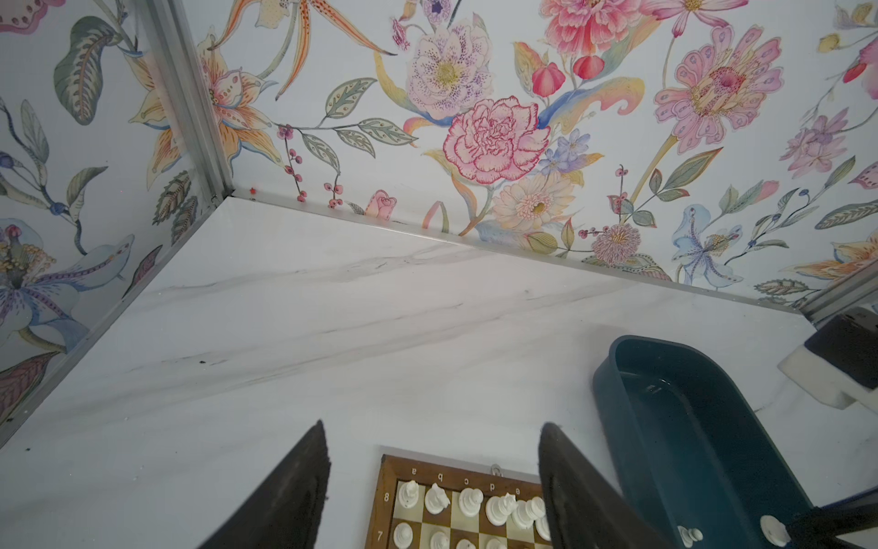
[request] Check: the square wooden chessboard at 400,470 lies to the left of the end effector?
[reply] Yep
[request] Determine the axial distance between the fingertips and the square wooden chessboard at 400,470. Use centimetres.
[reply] 11.7 centimetres
